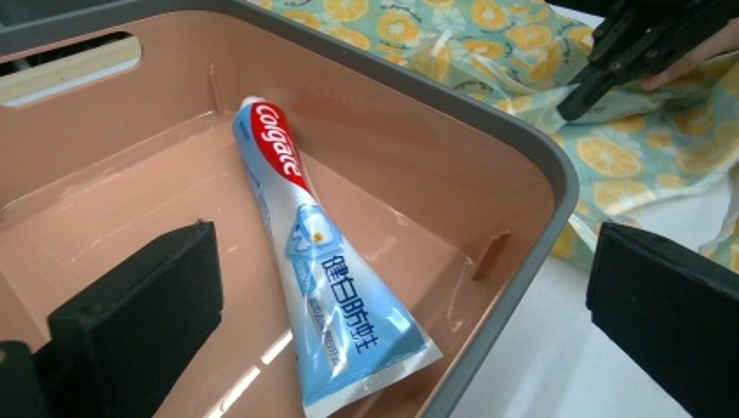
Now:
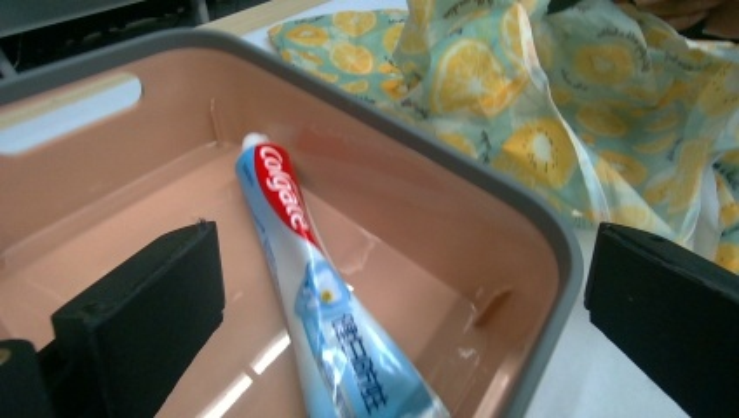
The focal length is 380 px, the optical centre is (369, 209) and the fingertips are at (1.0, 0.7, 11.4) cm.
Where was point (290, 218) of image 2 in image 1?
[283, 166]
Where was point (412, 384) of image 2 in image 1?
[404, 324]
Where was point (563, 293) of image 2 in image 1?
[557, 213]
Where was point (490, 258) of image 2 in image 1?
[487, 204]
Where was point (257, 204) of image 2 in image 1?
[252, 159]
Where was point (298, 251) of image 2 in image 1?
[290, 197]
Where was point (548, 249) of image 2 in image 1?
[544, 183]
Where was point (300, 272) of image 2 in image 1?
[292, 216]
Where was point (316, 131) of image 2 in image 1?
[314, 93]
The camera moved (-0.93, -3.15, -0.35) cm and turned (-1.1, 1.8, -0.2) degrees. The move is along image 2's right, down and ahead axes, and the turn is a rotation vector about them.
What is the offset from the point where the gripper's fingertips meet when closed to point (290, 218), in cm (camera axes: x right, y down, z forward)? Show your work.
Match in image 1: (283, 166)
Lens distortion: small
Corrected for the turn = (283, 166) rotated by (1.1, -1.8, 0.2) degrees = (270, 158)
Parallax in y = 158 - 218 = -60 px
Pixels from centre = 158 - 209 = -51 px
Depth = (focal length * move down - pixels from centre * move ahead) / parallax = (380 * (-3.15) - (-51) * (-0.35)) / (-60) = (-1197 - 17.85) / (-60) = -1214.85 / (-60) = 20.2 cm
Right of the camera = (x - centre x) * depth / focal length = (290 - 369) * 20.2 / 380 = -4.2 cm
Down from the camera = (y - centre y) * depth / focal length = (218 - 209) * 20.2 / 380 = 0.5 cm
From the fingertips = (right, down, depth) - fingertips = (-4.2, 0.5, 20.2) - (1.0, 0.7, 11.4) = (-5.2, -0.2, 8.8) cm
Would the fingertips close on that exact spot? no
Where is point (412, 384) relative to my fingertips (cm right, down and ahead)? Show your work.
Match in image 1: (404, 324)
Lens distortion: small
Corrected for the turn = (404, 324) rotated by (1.1, -1.8, 0.2) degrees = (391, 316)
Parallax in y = 316 - 384 = -68 px
Pixels from centre = 316 - 209 = 107 px
Depth = (focal length * move down - pixels from centre * move ahead) / parallax = (380 * (-3.15) - 107 * (-0.35)) / (-68) = (-1197 - (-37.45)) / (-68) = -1159.55 / (-68) = 17.1 cm
Right of the camera = (x - centre x) * depth / focal length = (412 - 369) * 17.1 / 380 = 1.9 cm
Down from the camera = (y - centre y) * depth / focal length = (384 - 209) * 17.1 / 380 = 7.9 cm
From the fingertips = (right, down, depth) - fingertips = (1.9, 7.9, 17.1) - (1.0, 0.7, 11.4) = (0.9, 7.2, 5.7) cm
Would the fingertips close on that exact spot? no
